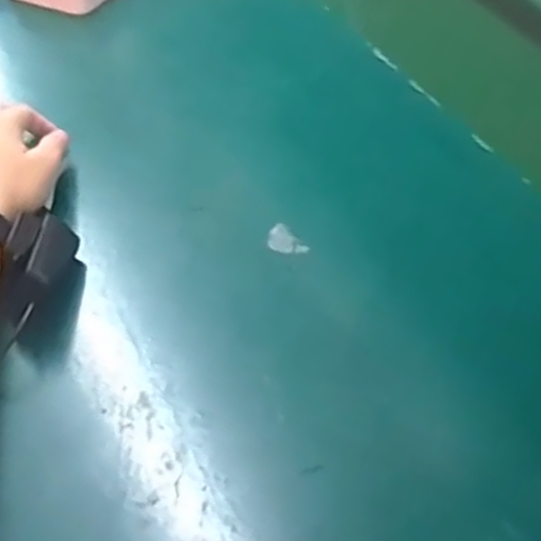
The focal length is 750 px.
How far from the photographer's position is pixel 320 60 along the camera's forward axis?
697 millimetres

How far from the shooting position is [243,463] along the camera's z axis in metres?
0.478

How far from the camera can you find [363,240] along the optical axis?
54.4cm

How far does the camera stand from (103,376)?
1.446 feet

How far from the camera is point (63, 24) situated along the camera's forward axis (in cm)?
77.3

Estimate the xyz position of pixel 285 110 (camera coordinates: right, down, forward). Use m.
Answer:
(0.013, -0.135, 0.639)

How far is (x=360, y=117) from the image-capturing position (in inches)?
25.07

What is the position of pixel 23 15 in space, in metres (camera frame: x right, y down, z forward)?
(-0.249, -0.257, 0.772)

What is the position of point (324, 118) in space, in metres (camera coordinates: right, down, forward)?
(0.046, -0.127, 0.631)

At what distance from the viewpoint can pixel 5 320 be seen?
441 mm

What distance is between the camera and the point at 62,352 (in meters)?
0.455

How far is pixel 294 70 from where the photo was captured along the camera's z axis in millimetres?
682
